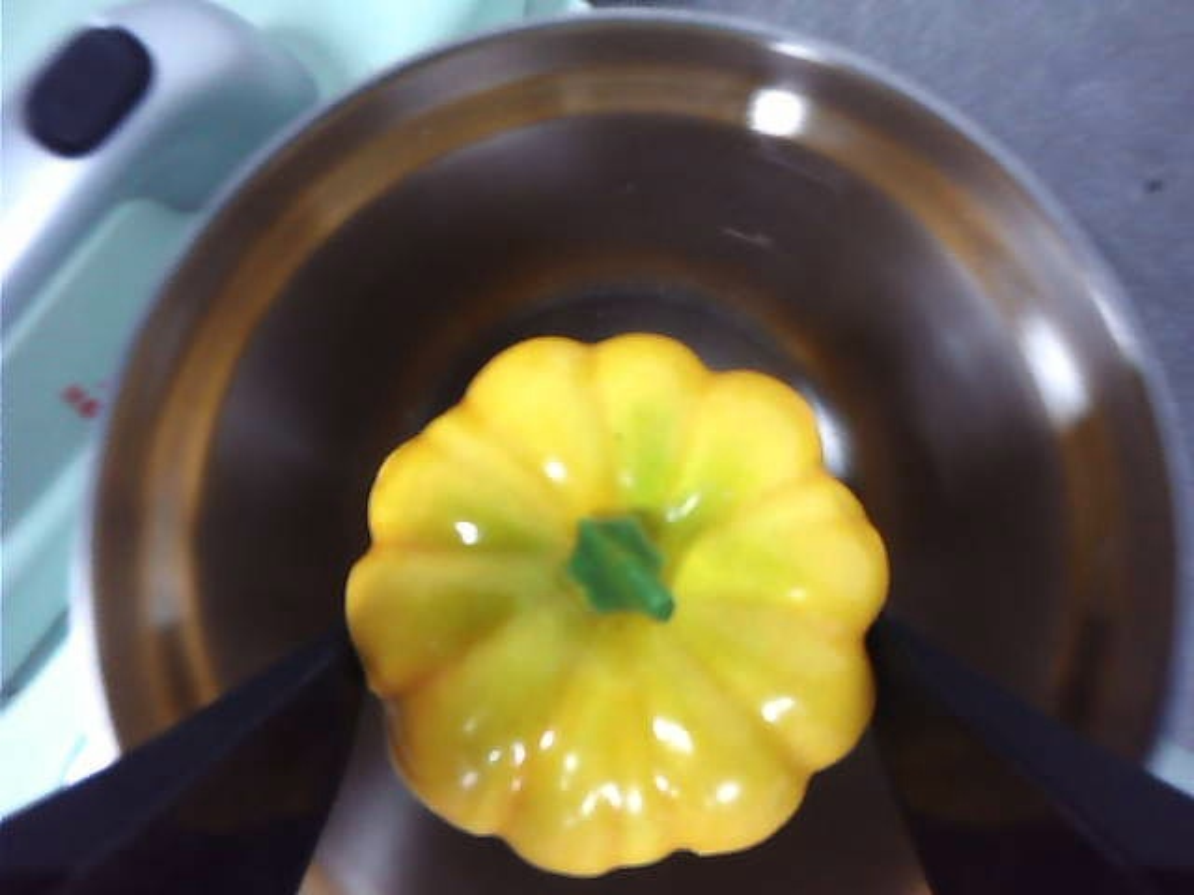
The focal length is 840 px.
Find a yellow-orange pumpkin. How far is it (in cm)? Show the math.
Position in the image: (616, 597)
Endpoints: (347, 615), (884, 592)
Size in the image = sqrt((884 - 347)^2 + (615 - 592)^2) = 537 px
Physical size ≈ 6.7 cm
Depth = focal length * physical size / size in the image = 840 * 6.7 / 537 = 10.5 cm
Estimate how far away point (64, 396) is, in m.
0.170
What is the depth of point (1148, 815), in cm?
7.2
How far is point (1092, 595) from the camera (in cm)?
12.7
